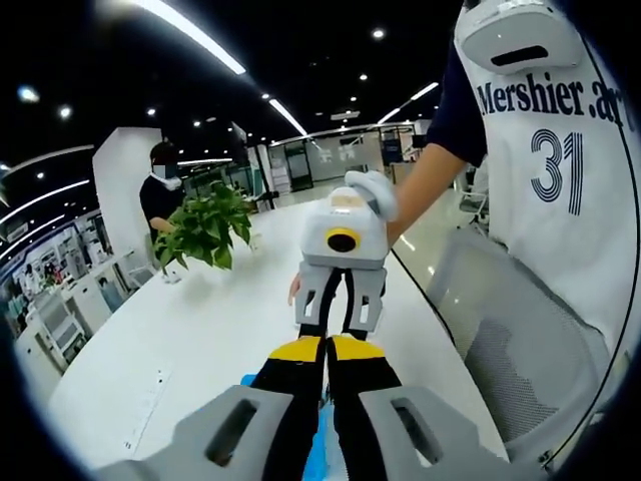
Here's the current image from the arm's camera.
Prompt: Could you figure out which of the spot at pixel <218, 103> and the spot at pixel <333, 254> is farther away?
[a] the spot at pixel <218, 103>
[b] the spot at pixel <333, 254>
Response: a

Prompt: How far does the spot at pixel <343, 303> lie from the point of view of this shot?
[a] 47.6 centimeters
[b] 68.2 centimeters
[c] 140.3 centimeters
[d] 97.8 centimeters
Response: a

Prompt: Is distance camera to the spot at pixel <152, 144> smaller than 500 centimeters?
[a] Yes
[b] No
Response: a

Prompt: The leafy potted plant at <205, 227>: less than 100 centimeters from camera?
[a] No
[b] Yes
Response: b

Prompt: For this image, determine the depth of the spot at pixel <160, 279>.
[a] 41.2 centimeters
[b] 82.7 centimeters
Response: b

